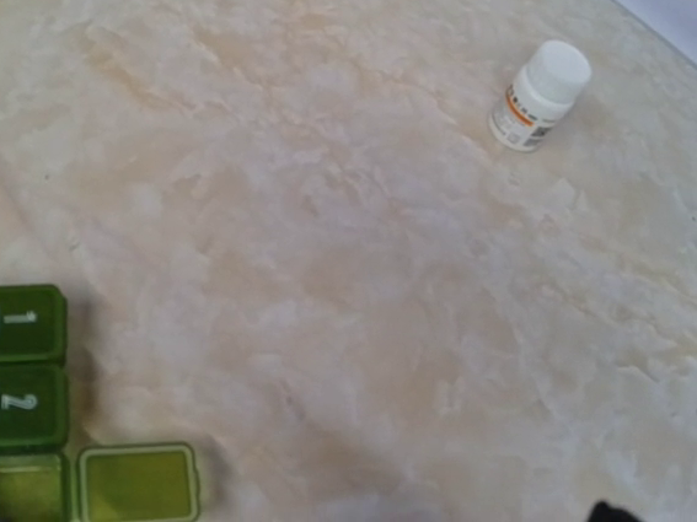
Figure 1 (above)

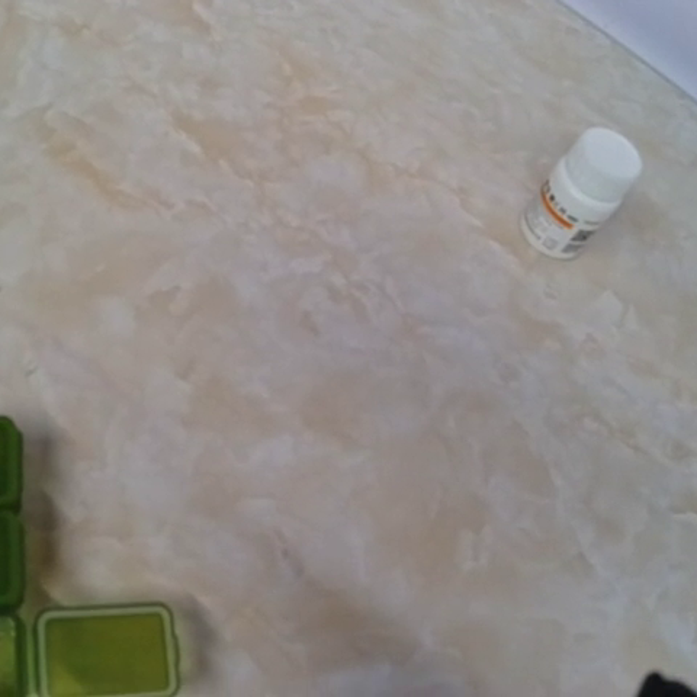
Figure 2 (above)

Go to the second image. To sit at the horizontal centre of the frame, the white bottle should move left.
